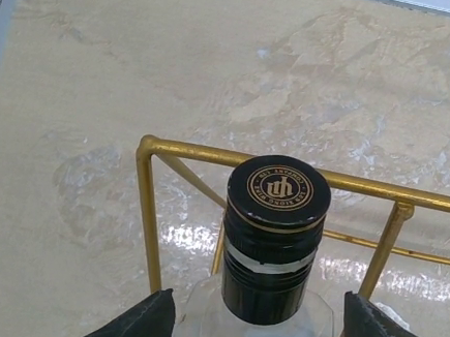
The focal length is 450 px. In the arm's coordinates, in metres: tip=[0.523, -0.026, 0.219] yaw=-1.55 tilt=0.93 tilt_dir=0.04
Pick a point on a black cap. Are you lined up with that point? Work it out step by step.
Black cap: pixel (276, 186)
Spot straight below the gripper: (258, 299)
Error right in the image ≈ 0.007 m
Error up in the image ≈ 0.033 m
Image right, in the arm's axes = (cos(yaw), sin(yaw)) = (cos(-1.55), sin(-1.55)) = (0.021, -1.000)
Image up, in the arm's axes = (-sin(yaw), cos(yaw)) = (1.000, 0.021)
Move = error right × image right + error up × image up = 0.007 × (0.021, -1.000) + 0.033 × (1.000, 0.021) = (0.033, -0.006) m
New position = tip + move = (0.523, -0.026) + (0.033, -0.006) = (0.556, -0.032) m
Distance to move = √(0.033² + (-0.006)²) = 0.034 m
Lined up (within 0.02 m)? 0.034 ≥ 0.02, so no
